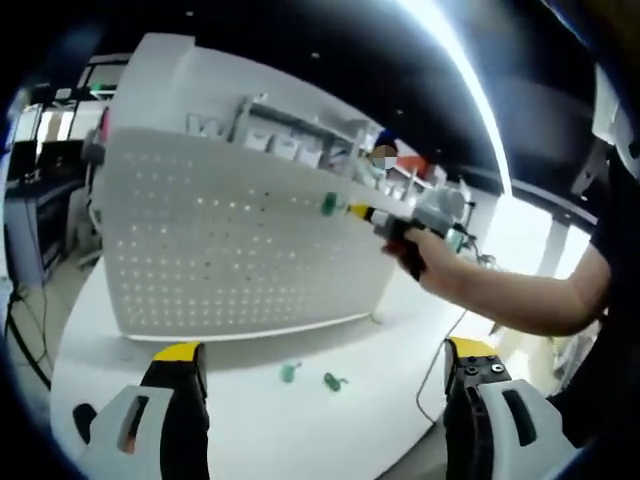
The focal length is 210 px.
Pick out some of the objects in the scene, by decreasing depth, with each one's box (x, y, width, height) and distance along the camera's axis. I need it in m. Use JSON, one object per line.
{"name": "white storage bin", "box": [295, 145, 27, 23], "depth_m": 2.349}
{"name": "white storage bin", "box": [267, 134, 33, 26], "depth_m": 2.140}
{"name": "white storage bin", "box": [187, 114, 36, 25], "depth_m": 1.982}
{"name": "white storage bin", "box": [244, 128, 28, 24], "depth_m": 1.967}
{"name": "green plastic part", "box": [321, 192, 17, 25], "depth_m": 0.407}
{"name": "green plastic part", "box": [280, 363, 21, 20], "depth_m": 0.356}
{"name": "green plastic part", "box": [324, 373, 24, 19], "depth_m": 0.350}
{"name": "white perforated board", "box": [103, 129, 307, 211], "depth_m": 0.296}

